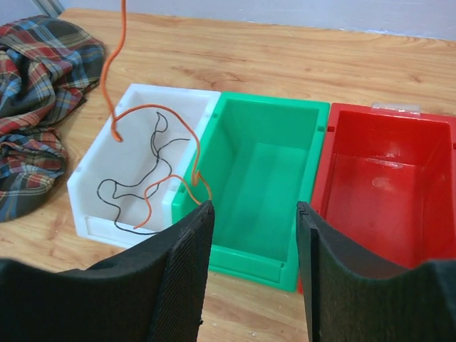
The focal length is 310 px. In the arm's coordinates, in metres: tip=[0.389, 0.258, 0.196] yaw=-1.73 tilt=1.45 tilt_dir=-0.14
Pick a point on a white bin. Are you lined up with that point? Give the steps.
White bin: at (116, 160)
Spot straight below the gripper: (284, 279)
Error right in the image ≈ -0.188 m
Error up in the image ≈ 0.134 m
Image right, in the arm's axes = (cos(yaw), sin(yaw)) = (cos(-1.73), sin(-1.73)) = (-0.159, -0.987)
Image up, in the arm's axes = (-sin(yaw), cos(yaw)) = (0.987, -0.159)
Move = error right · image right + error up · image up = -0.188 · (-0.159, -0.987) + 0.134 · (0.987, -0.159) = (0.162, 0.164) m
New position = tip + move = (0.389, 0.258) + (0.162, 0.164) = (0.551, 0.422) m
Length of the move = √(0.162² + 0.164²) = 0.231 m
Lined up (within 0.02 m)? 0.231 ≥ 0.02, so no
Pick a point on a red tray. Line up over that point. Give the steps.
Red tray: at (389, 190)
Spot straight below the gripper: (284, 279)
Error right in the image ≈ 0.116 m
Error up in the image ≈ 0.099 m
Image right, in the arm's axes = (cos(yaw), sin(yaw)) = (cos(-1.73), sin(-1.73)) = (-0.159, -0.987)
Image up, in the arm's axes = (-sin(yaw), cos(yaw)) = (0.987, -0.159)
Move = error right · image right + error up · image up = 0.116 · (-0.159, -0.987) + 0.099 · (0.987, -0.159) = (0.079, -0.130) m
New position = tip + move = (0.389, 0.258) + (0.079, -0.130) = (0.468, 0.128) m
Length of the move = √(0.079² + (-0.130)²) = 0.152 m
Lined up to begin with (within 0.02 m)? 0.152 ≥ 0.02, so no
